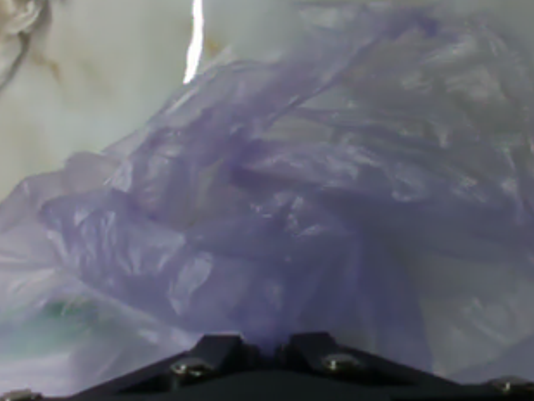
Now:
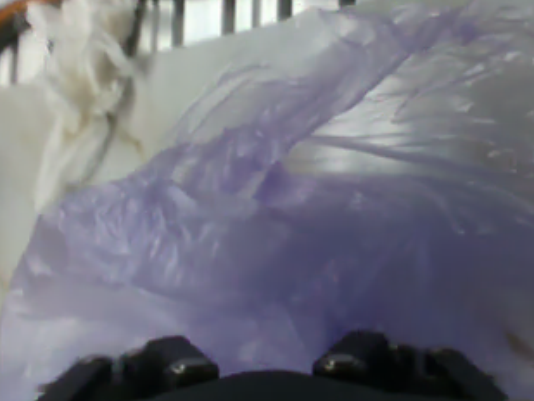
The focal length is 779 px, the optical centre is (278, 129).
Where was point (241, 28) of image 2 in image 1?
out of view
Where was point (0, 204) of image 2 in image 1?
out of view
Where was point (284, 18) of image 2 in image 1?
out of view
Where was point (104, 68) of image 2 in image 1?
out of view
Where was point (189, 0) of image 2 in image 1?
out of view
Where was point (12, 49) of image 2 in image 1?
out of view
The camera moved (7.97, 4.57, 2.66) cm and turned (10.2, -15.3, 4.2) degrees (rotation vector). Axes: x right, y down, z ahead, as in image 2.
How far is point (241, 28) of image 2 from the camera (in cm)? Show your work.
Match in image 1: out of view, so can't triangulate
Depth ≈ 43.9 cm
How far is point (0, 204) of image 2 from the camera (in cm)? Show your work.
Match in image 1: out of view, so can't triangulate
Depth ≈ 54.0 cm
